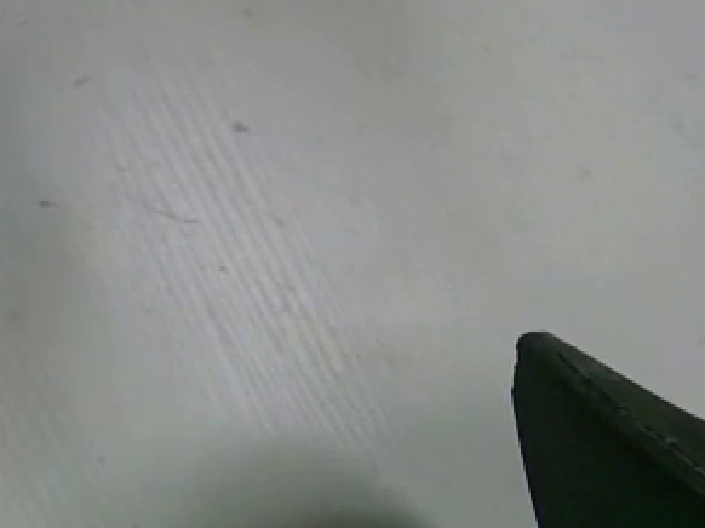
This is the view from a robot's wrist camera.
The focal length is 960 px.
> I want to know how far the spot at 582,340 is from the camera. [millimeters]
Approx. 356 millimeters
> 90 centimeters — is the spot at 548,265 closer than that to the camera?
Yes
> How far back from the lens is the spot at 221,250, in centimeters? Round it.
Approx. 29 centimeters
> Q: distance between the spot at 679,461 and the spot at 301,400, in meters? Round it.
Approx. 0.22 meters
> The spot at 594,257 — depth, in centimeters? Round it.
Approx. 35 centimeters
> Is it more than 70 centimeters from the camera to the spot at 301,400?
No
